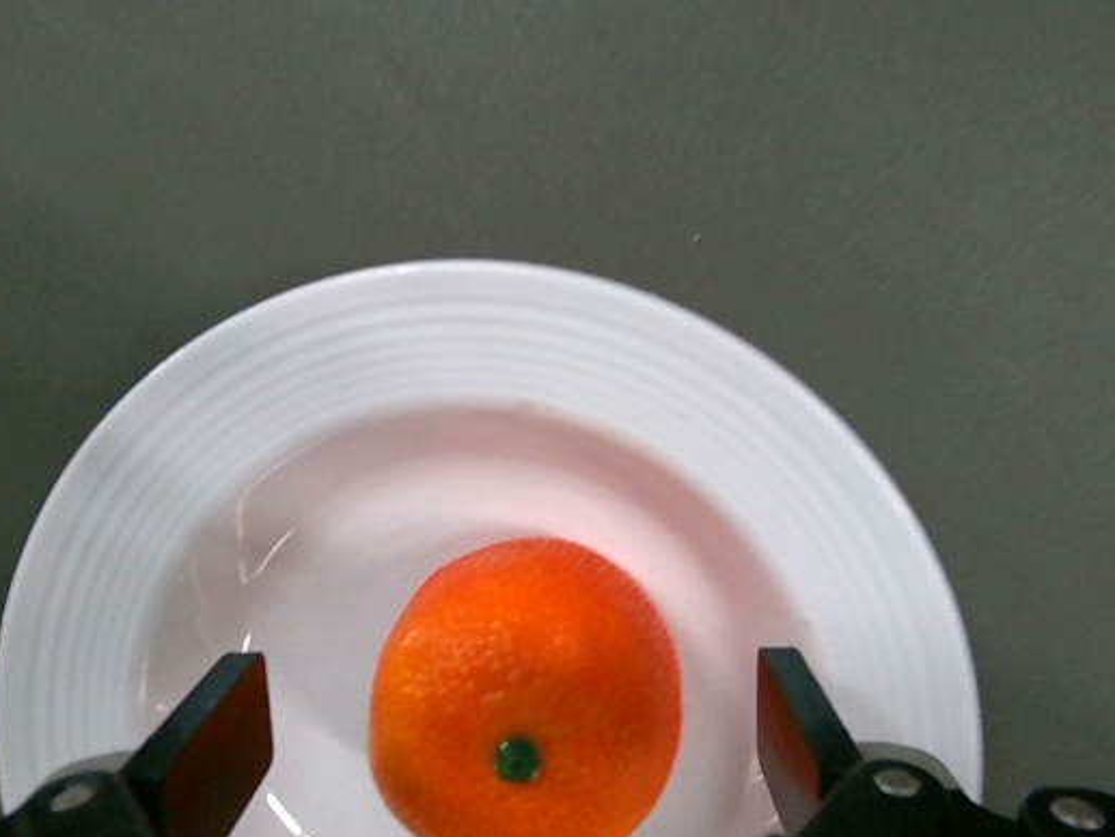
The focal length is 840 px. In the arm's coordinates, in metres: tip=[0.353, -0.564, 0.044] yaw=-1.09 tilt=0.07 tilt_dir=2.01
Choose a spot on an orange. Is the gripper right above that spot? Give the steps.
Orange: at (527, 691)
Where the gripper would land: (516, 704)
Offset right in the picture ~ 0.003 m
Offset up in the picture ~ 0.006 m
Picture right, in the arm's axes = (cos(yaw), sin(yaw)) = (cos(-1.09), sin(-1.09)) = (0.462, -0.887)
Picture up, in the arm's axes = (-sin(yaw), cos(yaw)) = (0.887, 0.462)
Move = offset right * picture right + offset up * picture up = 0.003 * (0.462, -0.887) + 0.006 * (0.887, 0.462) = (0.007, 0.000) m
Goal = tip + move = (0.353, -0.564) + (0.007, 0.000) = (0.360, -0.564) m
Length of the move = sqrt(0.007**2 + 0.000**2) = 0.007 m
Lined up (within 0.02 m)? 0.007 < 0.02, so yes
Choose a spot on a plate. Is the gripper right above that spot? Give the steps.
Plate: at (374, 423)
Where the gripper would land: (516, 704)
Offset right in the picture ~ -0.036 m
Offset up in the picture ~ 0.052 m
Picture right, in the arm's axes = (cos(yaw), sin(yaw)) = (cos(-1.09), sin(-1.09)) = (0.462, -0.887)
Picture up, in the arm's axes = (-sin(yaw), cos(yaw)) = (0.887, 0.462)
Move = offset right * picture right + offset up * picture up = -0.036 * (0.462, -0.887) + 0.052 * (0.887, 0.462) = (0.029, 0.056) m
Goal = tip + move = (0.353, -0.564) + (0.029, 0.056) = (0.382, -0.508) m
Length of the move = sqrt(0.029**2 + 0.056**2) = 0.063 m
Lined up (within 0.02 m)? 0.063 >= 0.02, so no
